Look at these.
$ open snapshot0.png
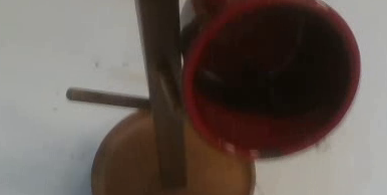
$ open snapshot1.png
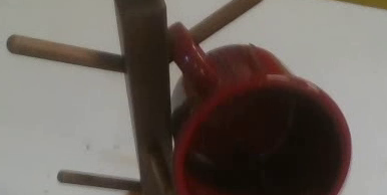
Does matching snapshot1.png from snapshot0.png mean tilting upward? yes
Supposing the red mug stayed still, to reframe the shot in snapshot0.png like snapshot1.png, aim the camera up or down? up
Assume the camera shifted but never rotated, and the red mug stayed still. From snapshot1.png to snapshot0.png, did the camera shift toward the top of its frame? no
